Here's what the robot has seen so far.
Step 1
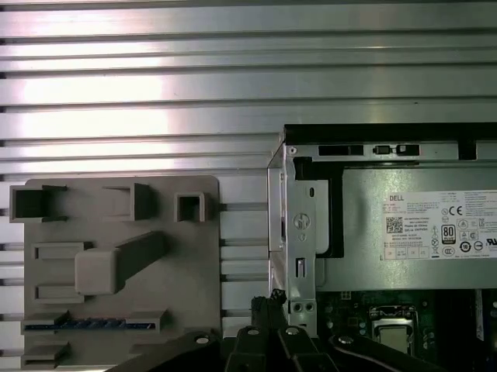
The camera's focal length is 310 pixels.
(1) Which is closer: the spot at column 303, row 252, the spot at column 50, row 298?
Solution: The spot at column 303, row 252.
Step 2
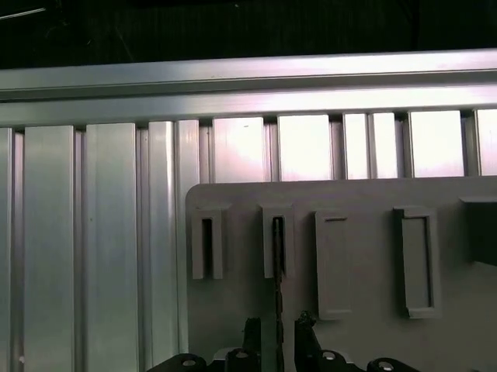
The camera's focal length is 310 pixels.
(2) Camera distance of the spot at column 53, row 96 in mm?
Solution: 188 millimetres.
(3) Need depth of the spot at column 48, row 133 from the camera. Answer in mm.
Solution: 187 millimetres.
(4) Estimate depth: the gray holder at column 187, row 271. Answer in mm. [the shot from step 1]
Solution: 343 millimetres.
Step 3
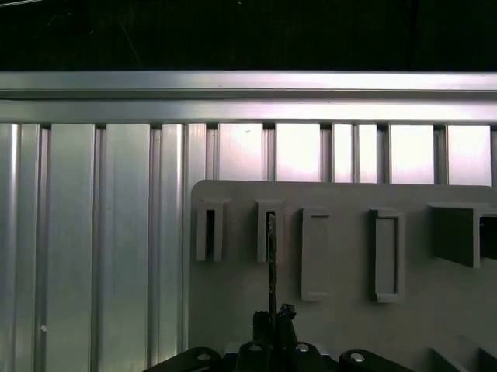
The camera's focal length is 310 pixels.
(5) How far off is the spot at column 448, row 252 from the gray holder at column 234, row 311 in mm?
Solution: 140 millimetres.
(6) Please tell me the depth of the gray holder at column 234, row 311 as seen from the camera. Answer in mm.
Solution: 205 millimetres.
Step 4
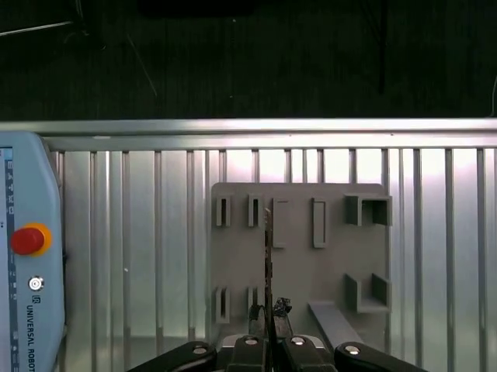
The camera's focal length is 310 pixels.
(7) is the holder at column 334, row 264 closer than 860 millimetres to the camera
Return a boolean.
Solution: True
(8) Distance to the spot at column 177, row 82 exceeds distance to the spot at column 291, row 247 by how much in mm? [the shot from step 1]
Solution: 174 millimetres.
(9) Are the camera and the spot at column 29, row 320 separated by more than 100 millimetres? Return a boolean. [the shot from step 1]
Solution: True
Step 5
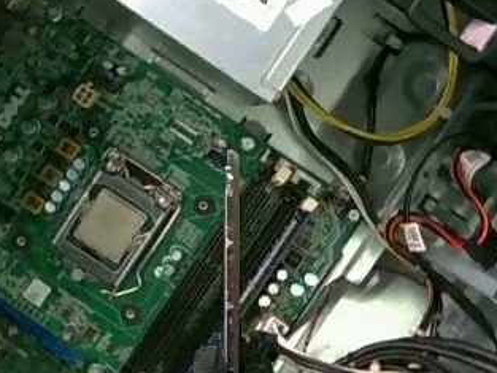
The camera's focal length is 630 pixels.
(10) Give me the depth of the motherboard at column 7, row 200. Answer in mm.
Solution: 350 millimetres.
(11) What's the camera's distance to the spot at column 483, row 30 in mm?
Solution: 222 millimetres.
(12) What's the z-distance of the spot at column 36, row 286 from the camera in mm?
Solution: 356 millimetres.
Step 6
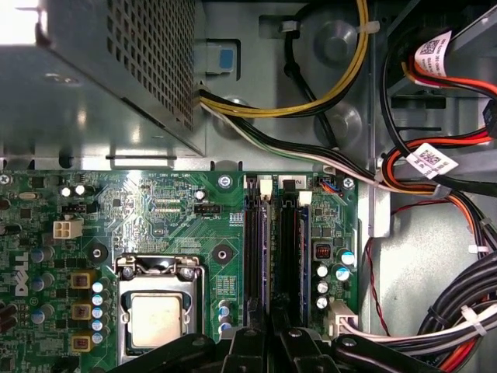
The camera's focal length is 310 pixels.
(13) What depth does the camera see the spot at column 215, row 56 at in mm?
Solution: 193 millimetres.
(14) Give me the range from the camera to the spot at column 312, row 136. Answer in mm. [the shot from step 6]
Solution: 190 millimetres.
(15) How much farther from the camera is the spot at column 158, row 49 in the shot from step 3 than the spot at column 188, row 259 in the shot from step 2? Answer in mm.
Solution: 816 millimetres.
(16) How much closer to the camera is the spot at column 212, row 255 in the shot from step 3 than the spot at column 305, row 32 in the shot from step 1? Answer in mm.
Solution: 167 millimetres.
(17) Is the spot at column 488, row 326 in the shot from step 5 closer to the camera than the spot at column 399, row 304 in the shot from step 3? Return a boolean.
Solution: False
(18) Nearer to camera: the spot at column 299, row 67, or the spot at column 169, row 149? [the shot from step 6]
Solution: The spot at column 169, row 149.
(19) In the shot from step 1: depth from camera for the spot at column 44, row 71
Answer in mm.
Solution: 356 millimetres.
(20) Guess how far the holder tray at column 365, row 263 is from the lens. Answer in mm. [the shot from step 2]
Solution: 176 millimetres.
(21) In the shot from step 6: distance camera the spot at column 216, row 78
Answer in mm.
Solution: 194 millimetres.
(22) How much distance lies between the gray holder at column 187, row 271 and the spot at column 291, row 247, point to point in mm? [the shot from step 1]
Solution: 196 millimetres.
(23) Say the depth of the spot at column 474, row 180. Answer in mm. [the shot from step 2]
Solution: 178 millimetres.
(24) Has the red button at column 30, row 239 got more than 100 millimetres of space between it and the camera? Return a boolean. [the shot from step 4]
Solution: True
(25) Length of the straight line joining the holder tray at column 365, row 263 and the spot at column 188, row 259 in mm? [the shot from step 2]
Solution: 102 millimetres.
